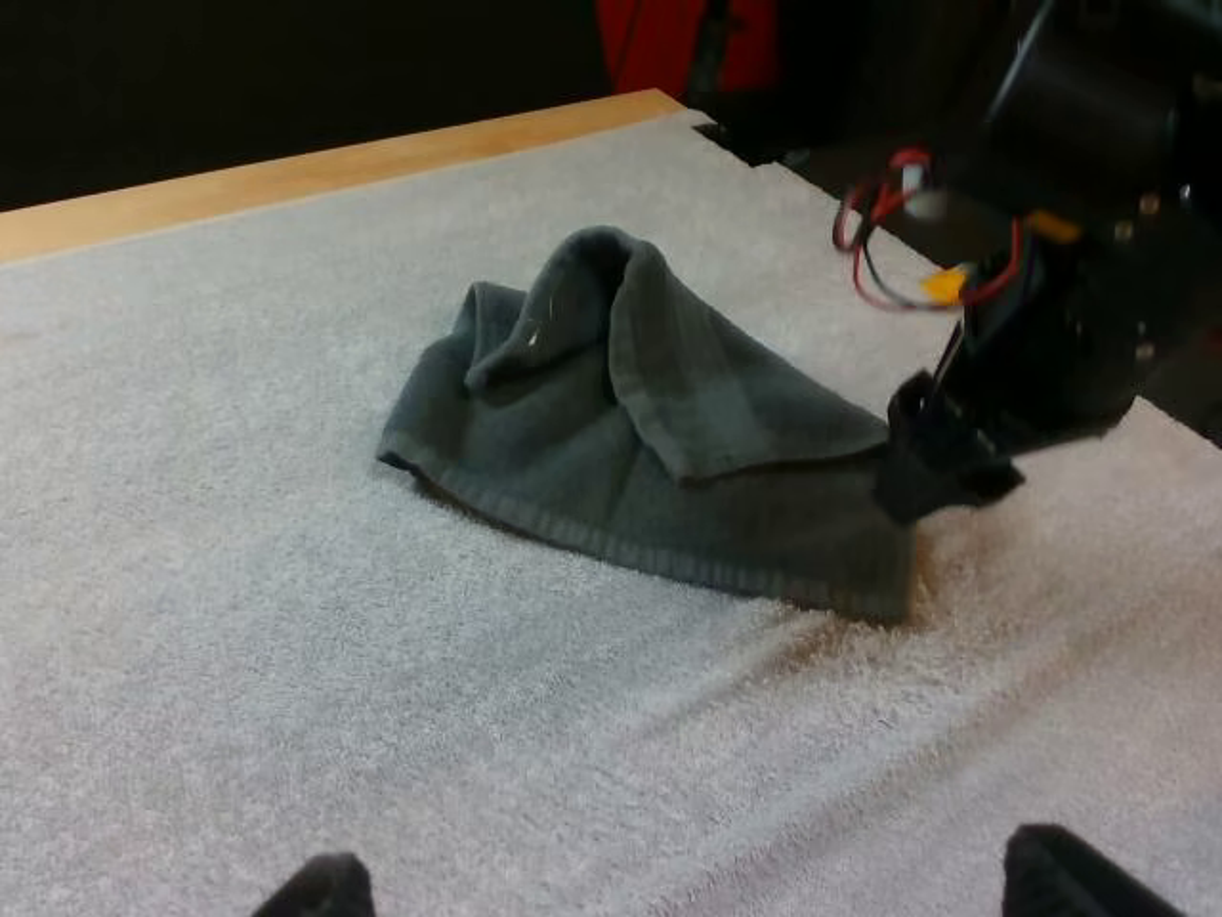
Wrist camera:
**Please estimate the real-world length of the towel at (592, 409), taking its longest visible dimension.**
roughly 27.7 cm

